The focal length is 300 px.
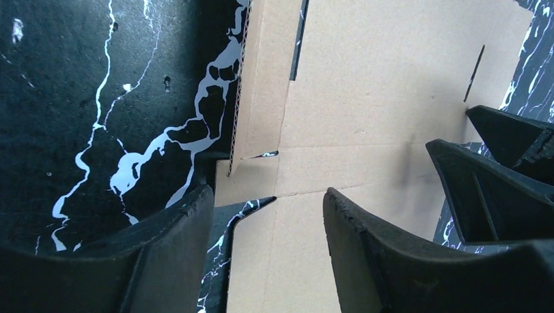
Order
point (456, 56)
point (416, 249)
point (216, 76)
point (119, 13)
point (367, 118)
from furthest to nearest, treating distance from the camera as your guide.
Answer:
point (456, 56) → point (367, 118) → point (216, 76) → point (119, 13) → point (416, 249)

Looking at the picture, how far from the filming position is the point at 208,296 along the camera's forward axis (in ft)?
0.59

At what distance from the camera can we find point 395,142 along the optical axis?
0.760ft

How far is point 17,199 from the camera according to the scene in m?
0.11

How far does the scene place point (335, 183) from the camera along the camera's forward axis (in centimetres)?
20.8

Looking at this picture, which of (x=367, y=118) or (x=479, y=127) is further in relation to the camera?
(x=479, y=127)

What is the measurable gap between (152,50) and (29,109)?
0.05 metres

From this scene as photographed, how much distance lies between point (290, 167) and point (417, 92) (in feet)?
0.40

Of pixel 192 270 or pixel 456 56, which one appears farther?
pixel 456 56

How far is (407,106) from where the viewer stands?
8.89 inches

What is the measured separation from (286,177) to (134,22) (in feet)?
0.37

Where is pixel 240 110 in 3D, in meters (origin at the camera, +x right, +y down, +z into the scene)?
(-0.019, -0.023, 0.151)

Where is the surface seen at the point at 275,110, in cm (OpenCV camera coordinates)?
(-0.1, -2.5, 16.2)

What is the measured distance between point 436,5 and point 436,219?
215mm

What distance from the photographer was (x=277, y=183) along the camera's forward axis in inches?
7.05

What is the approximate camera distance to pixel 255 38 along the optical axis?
0.465ft

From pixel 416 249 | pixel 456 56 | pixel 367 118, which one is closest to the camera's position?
pixel 416 249

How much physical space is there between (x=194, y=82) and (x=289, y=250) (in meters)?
0.13

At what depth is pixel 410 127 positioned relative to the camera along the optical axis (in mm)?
236

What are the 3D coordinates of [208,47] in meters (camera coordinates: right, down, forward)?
(-0.031, -0.049, 0.132)

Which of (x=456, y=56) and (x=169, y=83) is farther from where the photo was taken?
(x=456, y=56)

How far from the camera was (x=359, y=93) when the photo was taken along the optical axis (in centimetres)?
19.2

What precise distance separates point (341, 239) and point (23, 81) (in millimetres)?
127
